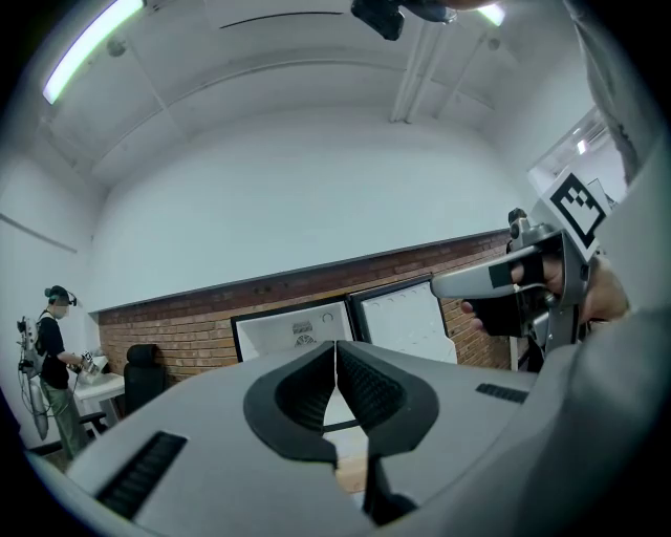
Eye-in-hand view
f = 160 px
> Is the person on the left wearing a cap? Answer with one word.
Yes
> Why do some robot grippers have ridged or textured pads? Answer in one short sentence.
The texture improves grip so that objects are less likely to slip.
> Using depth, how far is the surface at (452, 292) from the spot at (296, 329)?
Roughly 0.655 meters
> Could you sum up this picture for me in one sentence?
A fisheye view past a gripper's dark jaws shows a white-walled room with a strip of brickwork, two dark-framed white boards, a hand holding another device, and a person standing at a table on the left.
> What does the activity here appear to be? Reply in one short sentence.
Someone seems to be operating hand-held grippers, though no object is clearly being gripped.
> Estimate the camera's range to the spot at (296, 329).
Roughly 0.659 meters
